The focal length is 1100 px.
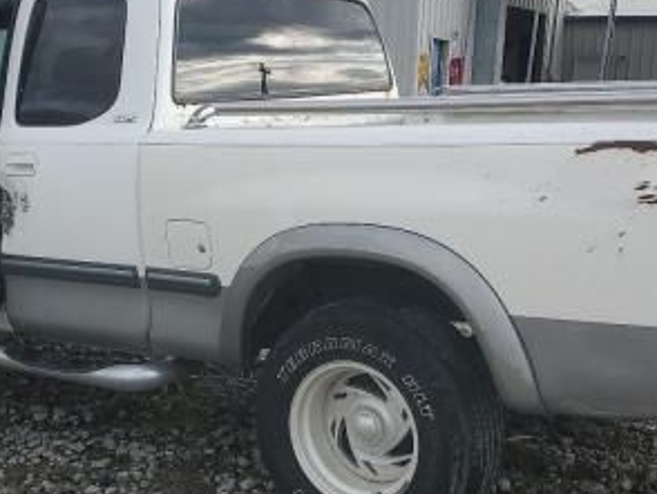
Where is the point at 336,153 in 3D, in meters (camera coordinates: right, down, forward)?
(0.02, -0.30, 3.53)

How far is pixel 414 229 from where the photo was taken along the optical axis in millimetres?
3405

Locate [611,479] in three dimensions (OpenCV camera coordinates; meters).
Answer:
(1.12, 0.92, 4.36)

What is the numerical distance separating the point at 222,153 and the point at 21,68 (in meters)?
1.19

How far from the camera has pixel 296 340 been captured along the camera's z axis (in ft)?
12.3

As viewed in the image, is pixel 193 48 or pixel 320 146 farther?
pixel 193 48

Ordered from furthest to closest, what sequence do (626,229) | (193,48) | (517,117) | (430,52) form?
(430,52), (193,48), (517,117), (626,229)

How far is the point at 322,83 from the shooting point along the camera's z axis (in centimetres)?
495

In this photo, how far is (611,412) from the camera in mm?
3257

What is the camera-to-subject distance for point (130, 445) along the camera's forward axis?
186 inches

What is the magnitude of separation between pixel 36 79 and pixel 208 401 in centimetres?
175

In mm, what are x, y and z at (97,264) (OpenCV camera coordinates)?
(-872, 68, 4156)

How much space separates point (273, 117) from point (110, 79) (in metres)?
0.63

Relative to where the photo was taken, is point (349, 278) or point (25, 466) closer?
point (349, 278)

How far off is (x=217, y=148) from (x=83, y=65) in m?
0.88

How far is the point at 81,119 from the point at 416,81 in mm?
14426

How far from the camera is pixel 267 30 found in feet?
15.5

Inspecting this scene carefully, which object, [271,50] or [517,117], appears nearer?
[517,117]

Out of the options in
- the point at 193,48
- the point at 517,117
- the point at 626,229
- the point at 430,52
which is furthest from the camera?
the point at 430,52

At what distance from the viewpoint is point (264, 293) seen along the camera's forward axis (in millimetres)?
3813

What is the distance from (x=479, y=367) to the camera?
3.56 meters

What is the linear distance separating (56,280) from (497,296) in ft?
6.14

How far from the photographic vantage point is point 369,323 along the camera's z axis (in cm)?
358
